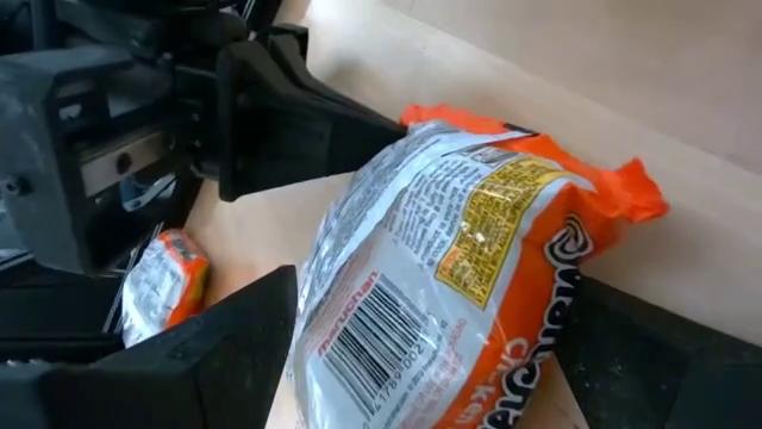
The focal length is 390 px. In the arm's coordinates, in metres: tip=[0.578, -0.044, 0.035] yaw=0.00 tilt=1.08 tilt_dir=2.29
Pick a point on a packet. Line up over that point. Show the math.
Packet: pixel (453, 238)
Where the gripper would land: (417, 280)
Offset right in the picture ≈ 0.021 m
Offset up in the picture ≈ 0.006 m
Picture right, in the arm's axes = (cos(yaw), sin(yaw)) = (cos(0.00), sin(0.00)) = (1.000, 0.000)
Picture up, in the arm's axes = (-sin(yaw), cos(yaw)) = (0.000, 1.000)
Move = offset right · picture right + offset up · picture up = 0.021 · (1.000, 0.000) + 0.006 · (0.000, 1.000) = (0.021, 0.006) m
New position = tip + move = (0.578, -0.044) + (0.021, 0.006) = (0.599, -0.038) m
Distance to move = √(0.021² + 0.006²) = 0.022 m
Already lined up (within 0.02 m)? 0.022 ≥ 0.02, so no
